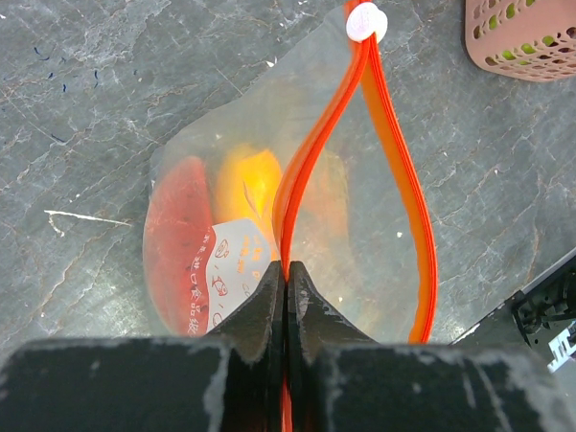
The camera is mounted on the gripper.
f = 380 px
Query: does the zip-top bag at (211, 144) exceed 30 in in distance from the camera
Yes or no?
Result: No
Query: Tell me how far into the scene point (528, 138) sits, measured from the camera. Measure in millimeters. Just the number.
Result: 470
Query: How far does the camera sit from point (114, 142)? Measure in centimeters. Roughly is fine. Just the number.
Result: 32
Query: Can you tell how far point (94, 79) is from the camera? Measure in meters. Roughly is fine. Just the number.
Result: 0.32
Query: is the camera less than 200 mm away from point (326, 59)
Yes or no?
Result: No
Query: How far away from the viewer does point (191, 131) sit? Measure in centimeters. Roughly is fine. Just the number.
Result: 34
